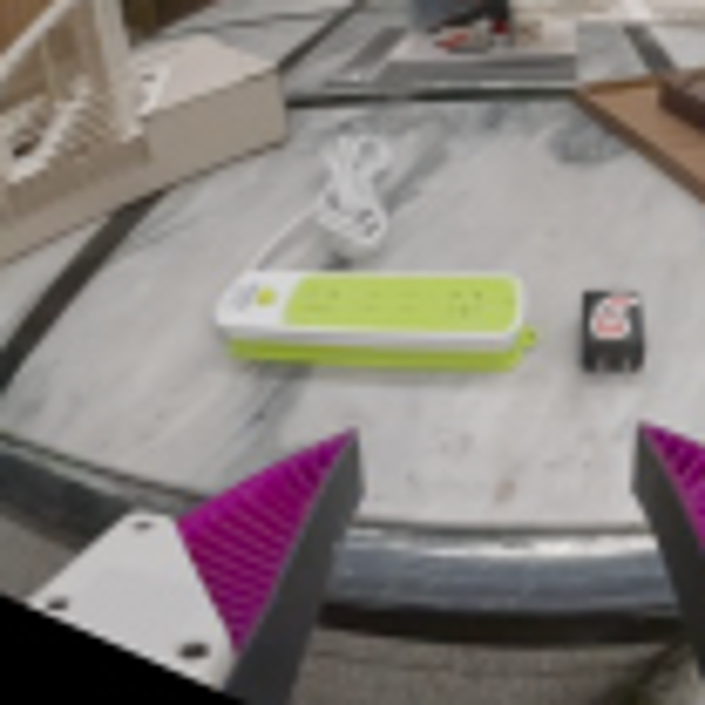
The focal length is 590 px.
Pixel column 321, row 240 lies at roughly 0.488 meters from the camera.
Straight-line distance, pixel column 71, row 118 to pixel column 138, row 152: 0.086 meters.
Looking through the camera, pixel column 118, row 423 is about 0.371 meters away.
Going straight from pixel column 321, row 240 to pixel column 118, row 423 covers 0.227 meters.
